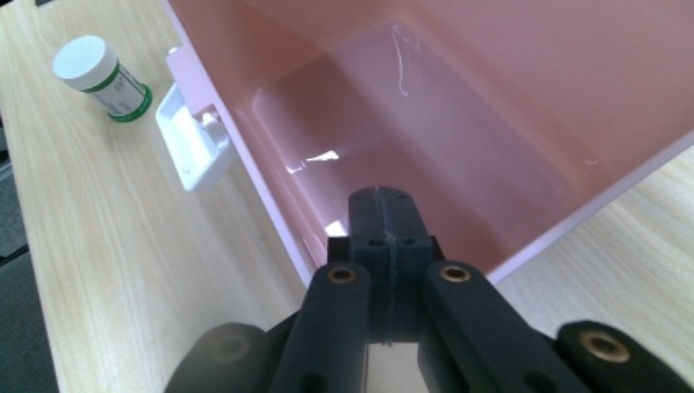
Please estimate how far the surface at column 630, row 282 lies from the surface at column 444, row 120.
142 mm
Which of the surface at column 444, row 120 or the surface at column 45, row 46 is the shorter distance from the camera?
the surface at column 444, row 120
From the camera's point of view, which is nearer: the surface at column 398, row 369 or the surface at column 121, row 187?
the surface at column 398, row 369
